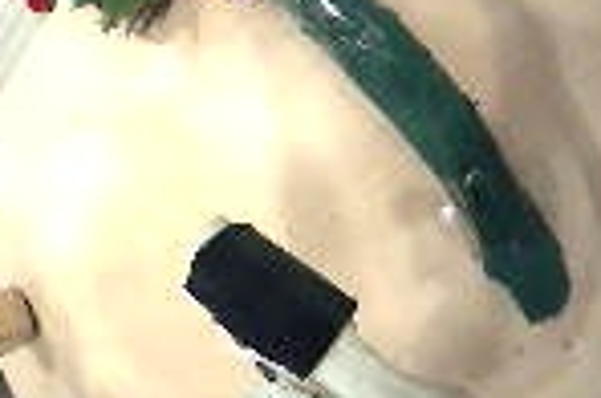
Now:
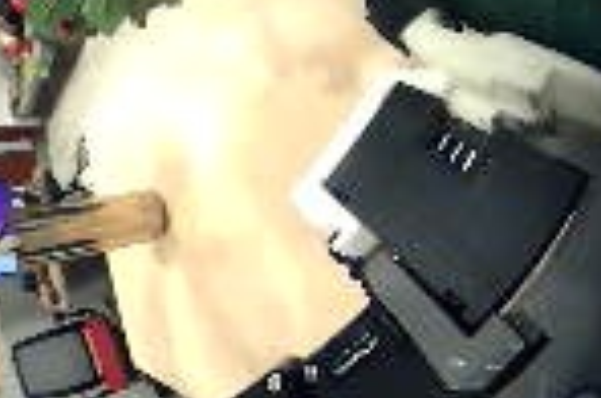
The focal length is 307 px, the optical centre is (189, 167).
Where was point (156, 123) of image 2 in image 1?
[4, 208]
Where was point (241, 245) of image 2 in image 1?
[112, 352]
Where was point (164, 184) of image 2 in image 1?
[23, 280]
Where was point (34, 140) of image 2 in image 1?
out of view
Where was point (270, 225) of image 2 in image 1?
[135, 329]
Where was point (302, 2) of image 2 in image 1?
[128, 41]
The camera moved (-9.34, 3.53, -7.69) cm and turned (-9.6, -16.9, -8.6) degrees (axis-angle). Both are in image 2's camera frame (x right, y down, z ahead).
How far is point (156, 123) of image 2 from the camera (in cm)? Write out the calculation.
Same point in image 1: (4, 208)
Lens distortion: too large to triangulate
Depth by eye: about 60.4 cm
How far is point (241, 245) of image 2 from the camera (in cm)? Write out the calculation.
Same point in image 1: (112, 352)
Lens distortion: too large to triangulate
Depth by eye: about 44.8 cm
